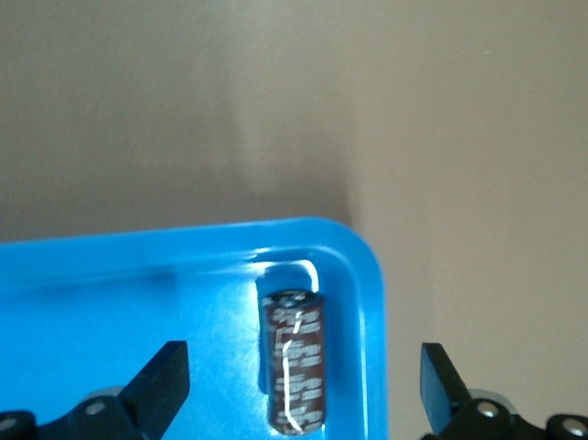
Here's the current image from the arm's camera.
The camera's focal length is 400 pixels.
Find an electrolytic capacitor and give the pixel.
(297, 360)

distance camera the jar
not in frame

